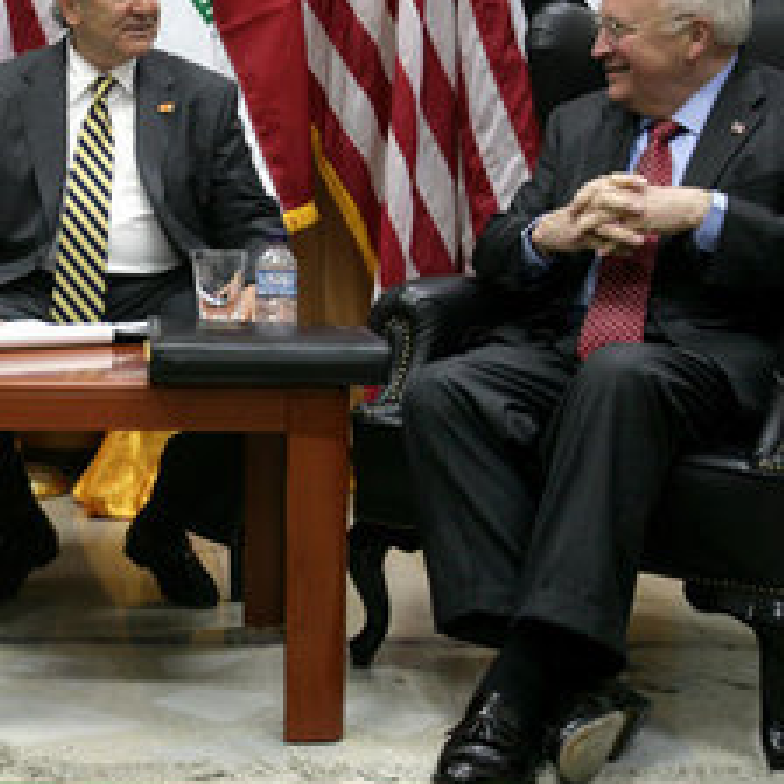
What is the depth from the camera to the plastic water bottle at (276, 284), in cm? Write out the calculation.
Opposite edges: (276, 243), (276, 324)
Actual size across the view ≈ 13.2 cm
Size in the image = 324 − 243 = 81 px
Focal length ≈ 1930 px
Depth = focal length × actual size / size in the image = 1930 × 13.2 / 81 = 314.5 cm
